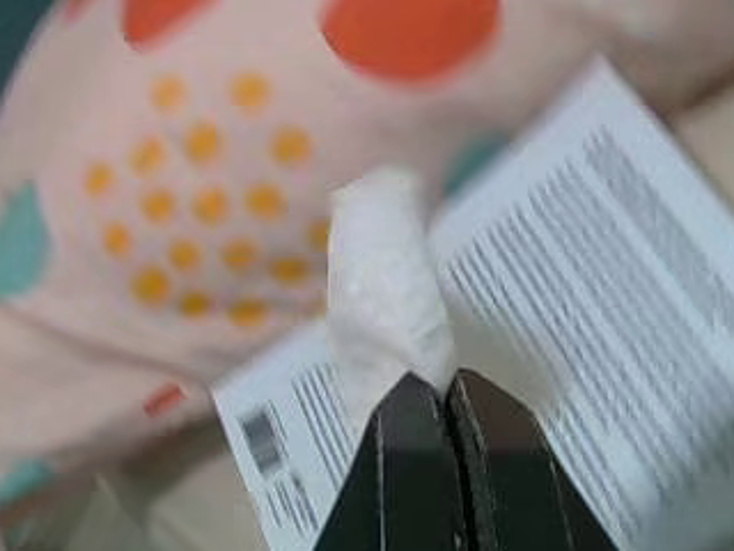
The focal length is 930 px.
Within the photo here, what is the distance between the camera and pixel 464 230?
32.3cm

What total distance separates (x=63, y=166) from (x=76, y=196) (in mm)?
16

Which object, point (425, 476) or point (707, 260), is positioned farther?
point (707, 260)

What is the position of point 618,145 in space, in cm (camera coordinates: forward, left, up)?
(29.2, -7.9, 4.1)

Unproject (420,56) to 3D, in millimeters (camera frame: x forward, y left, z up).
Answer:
(307, -18, 72)

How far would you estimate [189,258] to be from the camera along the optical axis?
14.03 inches

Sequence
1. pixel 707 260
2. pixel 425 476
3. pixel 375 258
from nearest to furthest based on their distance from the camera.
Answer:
pixel 425 476
pixel 375 258
pixel 707 260

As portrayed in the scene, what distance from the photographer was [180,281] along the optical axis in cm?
36.0

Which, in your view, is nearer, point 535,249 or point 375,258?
point 375,258

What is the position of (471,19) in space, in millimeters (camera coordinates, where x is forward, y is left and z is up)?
(299, -33, 82)

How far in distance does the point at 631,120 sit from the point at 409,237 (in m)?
0.19

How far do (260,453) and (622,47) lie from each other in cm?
19.8

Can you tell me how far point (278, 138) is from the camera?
1.091 ft

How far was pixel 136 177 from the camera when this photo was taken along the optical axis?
0.37 meters

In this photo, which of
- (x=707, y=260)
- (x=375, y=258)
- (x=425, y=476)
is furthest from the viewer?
(x=707, y=260)

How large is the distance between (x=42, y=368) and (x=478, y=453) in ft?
1.16

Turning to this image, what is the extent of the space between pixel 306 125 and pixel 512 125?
0.07 m

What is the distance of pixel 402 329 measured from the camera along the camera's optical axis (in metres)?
0.11

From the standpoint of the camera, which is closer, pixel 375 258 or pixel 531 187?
pixel 375 258

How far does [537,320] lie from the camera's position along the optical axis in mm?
307

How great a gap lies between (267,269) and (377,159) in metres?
0.06

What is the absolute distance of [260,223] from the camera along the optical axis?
340mm

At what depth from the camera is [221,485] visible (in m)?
0.41
